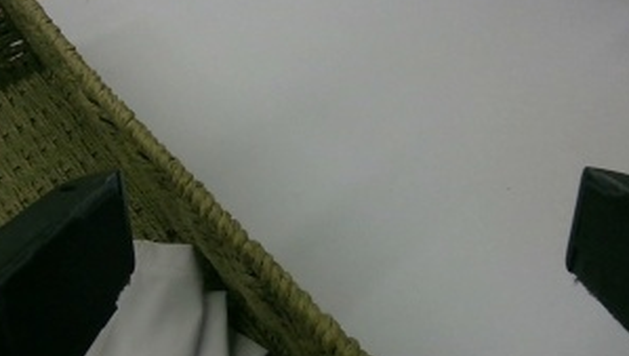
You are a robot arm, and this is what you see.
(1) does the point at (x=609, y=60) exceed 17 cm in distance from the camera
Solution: yes
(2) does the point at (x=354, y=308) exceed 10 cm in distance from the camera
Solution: yes
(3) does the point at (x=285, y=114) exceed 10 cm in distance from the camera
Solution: yes
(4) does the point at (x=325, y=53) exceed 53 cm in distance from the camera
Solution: no
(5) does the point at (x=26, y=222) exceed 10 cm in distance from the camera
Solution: no
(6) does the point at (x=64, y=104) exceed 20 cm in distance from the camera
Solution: yes
